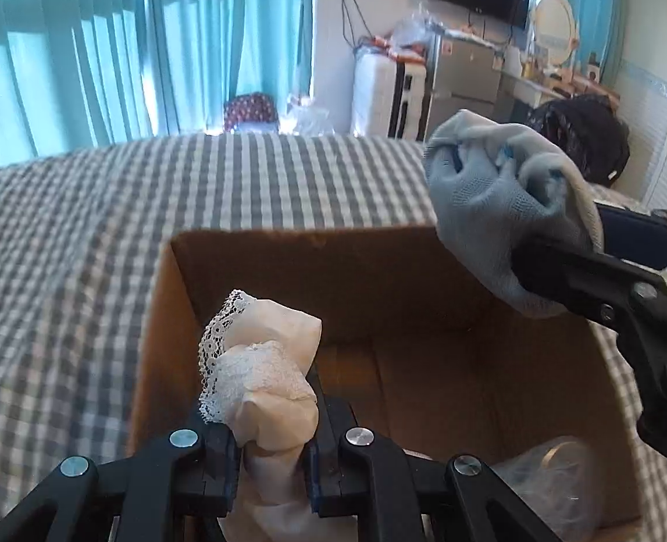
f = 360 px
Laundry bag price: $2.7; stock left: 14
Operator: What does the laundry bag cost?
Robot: $2.7
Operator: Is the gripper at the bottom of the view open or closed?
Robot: Closed on a cloth
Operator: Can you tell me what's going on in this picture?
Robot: A black gripper holds a cream, lace-trimmed cloth over an open cardboard box on a checked bedspread, while another black gripper holds a greyish fabric item at the right.
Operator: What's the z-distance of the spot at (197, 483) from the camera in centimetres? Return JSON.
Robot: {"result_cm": 6.2}
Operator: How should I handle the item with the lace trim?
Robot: Hold it gently by the plain fabric so the lace doesn't snag or tear.
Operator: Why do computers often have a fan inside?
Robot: The fan moves air over hot parts to keep them from overheating.
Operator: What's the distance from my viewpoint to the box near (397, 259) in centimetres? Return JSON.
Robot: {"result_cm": 19.5}
